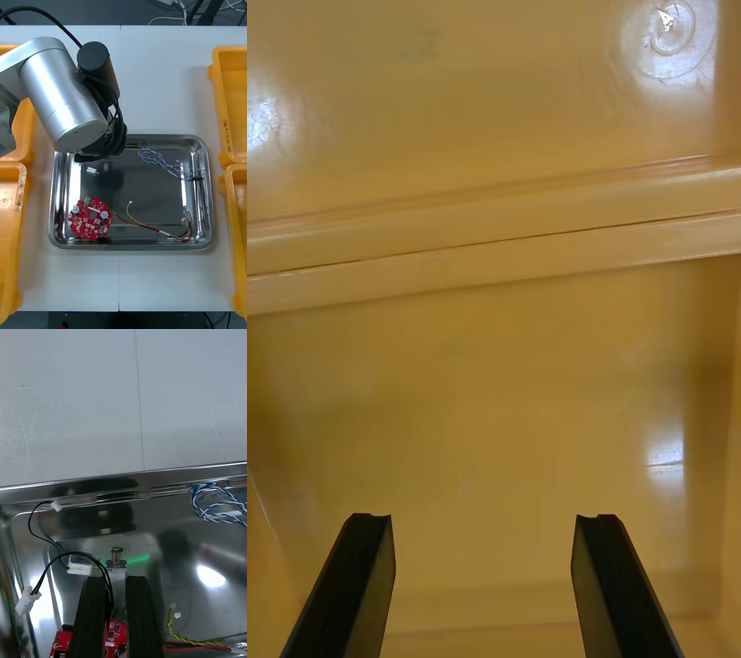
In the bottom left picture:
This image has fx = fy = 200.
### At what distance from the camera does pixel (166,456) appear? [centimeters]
17.6 cm.

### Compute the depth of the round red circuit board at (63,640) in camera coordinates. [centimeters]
19.4 cm.

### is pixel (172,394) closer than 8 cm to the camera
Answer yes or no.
No.

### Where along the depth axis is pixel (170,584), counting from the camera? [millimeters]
203 mm.

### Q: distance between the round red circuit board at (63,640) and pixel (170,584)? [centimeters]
11.8 cm.

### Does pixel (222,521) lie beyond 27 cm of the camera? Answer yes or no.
No.

